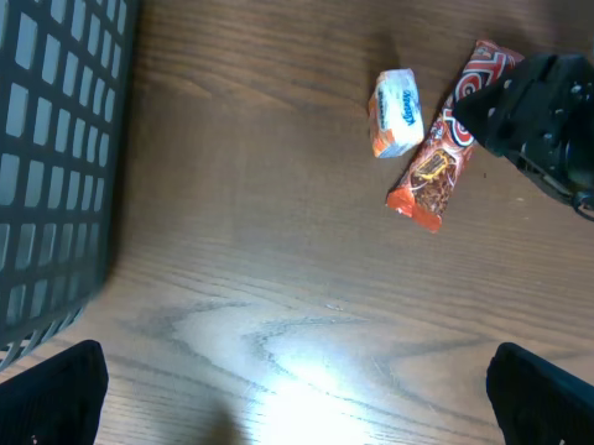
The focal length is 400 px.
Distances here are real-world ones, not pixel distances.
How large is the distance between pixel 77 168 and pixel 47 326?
0.360 ft

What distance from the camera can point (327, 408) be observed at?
363 mm

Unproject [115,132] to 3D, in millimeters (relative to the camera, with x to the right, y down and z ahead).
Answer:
(-157, -78, 346)

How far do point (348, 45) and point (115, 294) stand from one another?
1.036 ft

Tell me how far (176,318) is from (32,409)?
0.306 m

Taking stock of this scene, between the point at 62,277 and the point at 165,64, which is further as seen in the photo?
the point at 165,64

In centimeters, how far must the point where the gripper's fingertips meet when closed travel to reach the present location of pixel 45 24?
23.3

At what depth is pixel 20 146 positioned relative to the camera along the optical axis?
210 millimetres

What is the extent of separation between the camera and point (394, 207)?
36.3 cm

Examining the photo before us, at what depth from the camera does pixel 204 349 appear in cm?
36.7

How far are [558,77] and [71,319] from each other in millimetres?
380

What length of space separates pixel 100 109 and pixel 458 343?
1.173 feet

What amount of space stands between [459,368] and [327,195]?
0.196m

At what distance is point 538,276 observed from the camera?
1.178ft

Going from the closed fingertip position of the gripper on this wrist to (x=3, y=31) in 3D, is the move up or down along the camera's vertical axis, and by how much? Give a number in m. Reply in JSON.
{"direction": "up", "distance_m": 0.125}

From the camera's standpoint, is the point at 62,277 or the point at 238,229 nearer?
the point at 62,277

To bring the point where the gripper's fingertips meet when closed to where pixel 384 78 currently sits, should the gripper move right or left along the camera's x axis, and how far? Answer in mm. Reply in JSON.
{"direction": "right", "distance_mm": 66}

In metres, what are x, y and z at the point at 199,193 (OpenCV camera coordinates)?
(-0.090, -0.027, 0.370)

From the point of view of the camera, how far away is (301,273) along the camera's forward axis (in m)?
0.366

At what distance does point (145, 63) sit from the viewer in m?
0.375

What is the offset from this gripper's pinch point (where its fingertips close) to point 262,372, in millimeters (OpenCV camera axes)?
(-29, 103, 270)

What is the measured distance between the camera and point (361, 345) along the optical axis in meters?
0.363

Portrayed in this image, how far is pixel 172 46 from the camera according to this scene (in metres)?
0.375

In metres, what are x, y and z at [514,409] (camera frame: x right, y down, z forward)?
(0.046, 0.040, 0.085)

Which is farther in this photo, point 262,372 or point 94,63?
point 262,372
